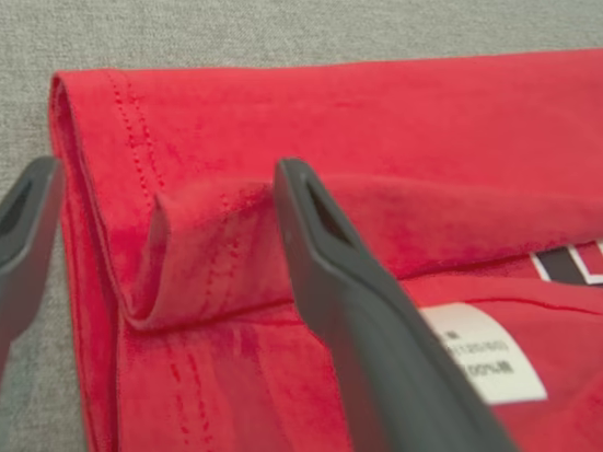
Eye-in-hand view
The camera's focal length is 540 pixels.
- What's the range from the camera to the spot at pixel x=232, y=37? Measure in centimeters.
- 17.6 centimeters.
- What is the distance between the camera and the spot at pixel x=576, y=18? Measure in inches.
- 11.5 inches.
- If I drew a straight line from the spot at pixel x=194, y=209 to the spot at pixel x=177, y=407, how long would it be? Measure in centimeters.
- 3.7 centimeters.
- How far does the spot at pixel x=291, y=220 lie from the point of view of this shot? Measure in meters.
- 0.095 meters.
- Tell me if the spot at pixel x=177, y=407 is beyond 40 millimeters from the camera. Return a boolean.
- True
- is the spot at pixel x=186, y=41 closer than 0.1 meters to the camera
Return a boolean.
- False
